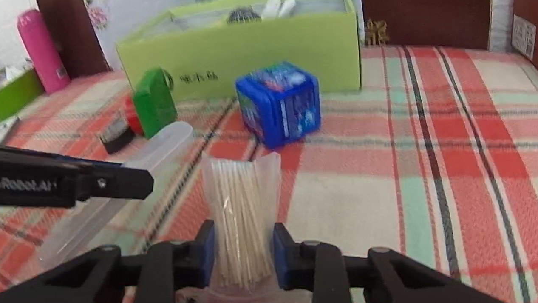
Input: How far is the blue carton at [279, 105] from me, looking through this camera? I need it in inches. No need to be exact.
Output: 10 inches
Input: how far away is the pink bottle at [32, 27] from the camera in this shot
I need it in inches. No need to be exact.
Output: 20 inches
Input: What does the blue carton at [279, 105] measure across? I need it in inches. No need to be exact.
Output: 3 inches
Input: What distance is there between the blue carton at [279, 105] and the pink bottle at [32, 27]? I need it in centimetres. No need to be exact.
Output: 58 centimetres
